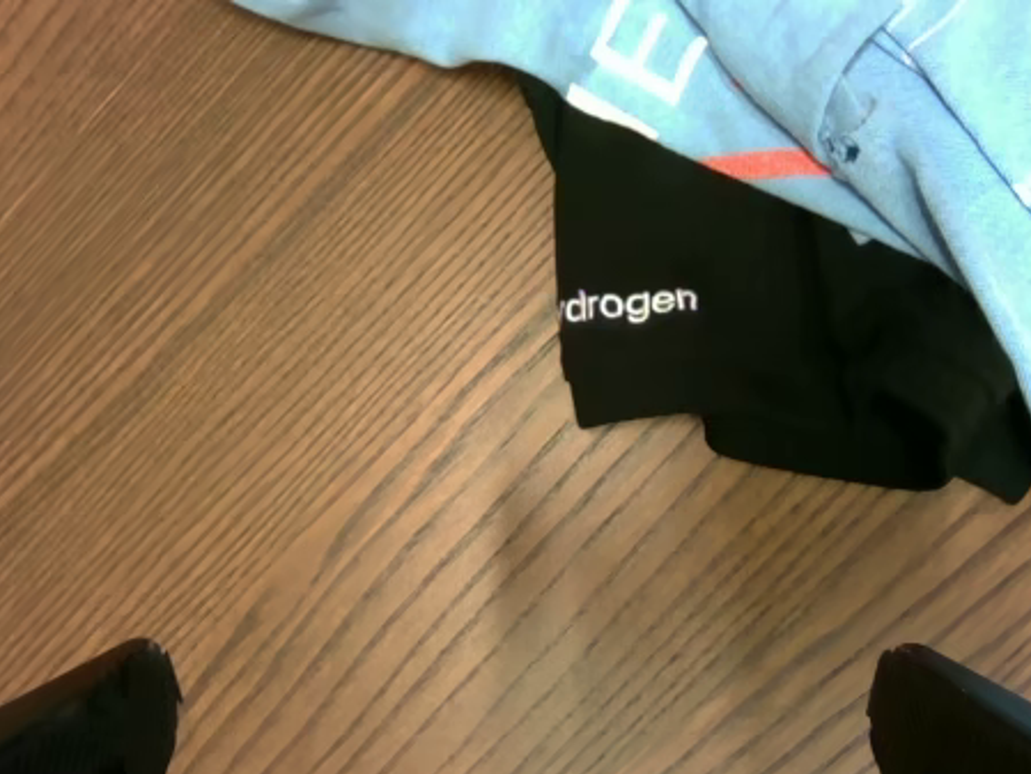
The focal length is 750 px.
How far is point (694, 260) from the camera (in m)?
0.22
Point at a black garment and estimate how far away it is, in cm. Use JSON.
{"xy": [774, 329], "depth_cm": 21.4}
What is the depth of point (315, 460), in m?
0.25
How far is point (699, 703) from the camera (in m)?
0.22
